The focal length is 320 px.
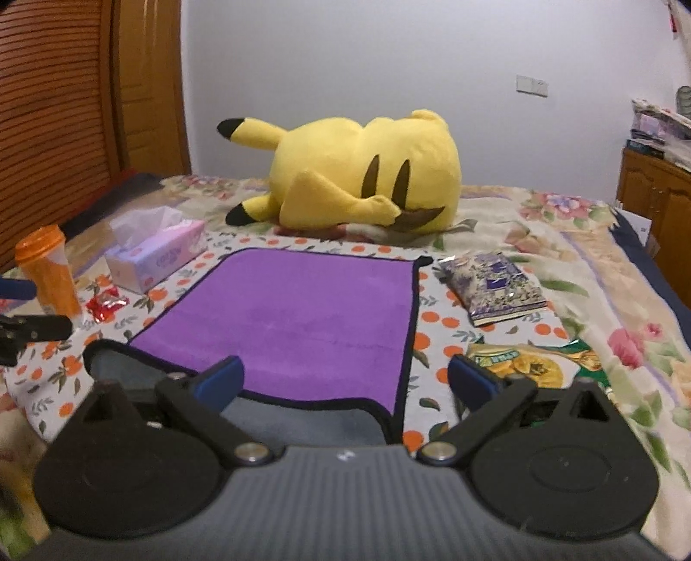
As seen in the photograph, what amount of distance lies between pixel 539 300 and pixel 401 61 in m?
1.431

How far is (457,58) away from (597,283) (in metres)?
1.327

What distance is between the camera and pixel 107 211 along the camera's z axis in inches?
26.47

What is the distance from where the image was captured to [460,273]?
38.2 centimetres

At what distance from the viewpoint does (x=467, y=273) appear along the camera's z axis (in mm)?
375

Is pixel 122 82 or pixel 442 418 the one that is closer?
pixel 442 418

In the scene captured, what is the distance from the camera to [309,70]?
1386mm

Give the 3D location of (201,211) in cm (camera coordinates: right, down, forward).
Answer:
(-37.6, -18.2, 75.4)

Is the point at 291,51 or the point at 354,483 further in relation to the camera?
the point at 291,51

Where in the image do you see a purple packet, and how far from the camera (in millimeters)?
(497,289), 350 millimeters

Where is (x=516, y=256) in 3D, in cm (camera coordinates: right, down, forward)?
(29.7, -4.5, 50.1)

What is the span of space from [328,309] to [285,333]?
6.0 centimetres

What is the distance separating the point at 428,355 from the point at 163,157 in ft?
6.167

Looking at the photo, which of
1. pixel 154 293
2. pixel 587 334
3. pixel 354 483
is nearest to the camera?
pixel 354 483

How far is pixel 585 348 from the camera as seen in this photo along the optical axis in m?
0.232

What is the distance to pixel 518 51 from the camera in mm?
1079

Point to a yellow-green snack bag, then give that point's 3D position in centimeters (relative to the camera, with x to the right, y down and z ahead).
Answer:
[527,363], at (14.7, 6.6, 22.4)

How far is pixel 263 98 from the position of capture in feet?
4.960

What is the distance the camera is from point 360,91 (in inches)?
54.93
